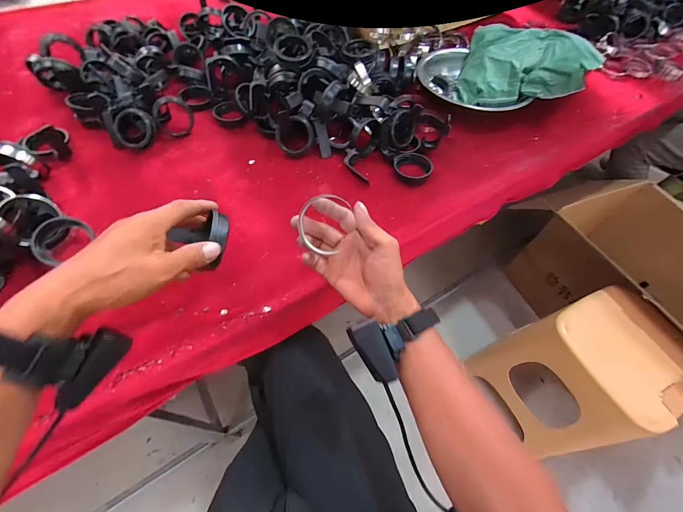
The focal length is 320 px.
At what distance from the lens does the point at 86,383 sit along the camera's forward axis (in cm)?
27.4

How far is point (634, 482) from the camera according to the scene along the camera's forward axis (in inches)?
34.09

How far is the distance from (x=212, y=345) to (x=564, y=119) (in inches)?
31.49

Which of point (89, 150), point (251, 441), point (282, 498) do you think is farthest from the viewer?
point (89, 150)

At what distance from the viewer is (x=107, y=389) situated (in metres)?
0.368

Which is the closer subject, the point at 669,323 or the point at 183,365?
the point at 183,365

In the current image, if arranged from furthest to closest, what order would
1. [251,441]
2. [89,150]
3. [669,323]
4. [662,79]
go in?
[662,79] → [669,323] → [89,150] → [251,441]

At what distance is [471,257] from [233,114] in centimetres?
93.6

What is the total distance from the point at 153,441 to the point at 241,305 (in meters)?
0.792

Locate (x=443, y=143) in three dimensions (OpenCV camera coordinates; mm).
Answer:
(202, -222, 624)

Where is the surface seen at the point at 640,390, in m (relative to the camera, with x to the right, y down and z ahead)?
(0.634, 0.286, 0.668)

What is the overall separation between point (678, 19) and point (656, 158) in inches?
14.48

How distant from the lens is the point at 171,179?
1.871ft

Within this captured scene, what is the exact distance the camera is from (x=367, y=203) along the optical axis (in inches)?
21.90

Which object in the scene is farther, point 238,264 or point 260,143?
point 260,143

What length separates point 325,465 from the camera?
0.421m

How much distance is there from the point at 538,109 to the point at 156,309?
818 mm

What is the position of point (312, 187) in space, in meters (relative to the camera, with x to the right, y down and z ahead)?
(-0.053, -0.124, 0.574)

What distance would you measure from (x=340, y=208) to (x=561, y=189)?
1.218 meters

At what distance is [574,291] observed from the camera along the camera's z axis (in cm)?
95.4

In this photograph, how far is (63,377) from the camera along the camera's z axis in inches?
10.02

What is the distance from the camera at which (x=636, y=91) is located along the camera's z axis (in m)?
0.714

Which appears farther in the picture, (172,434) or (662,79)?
(172,434)
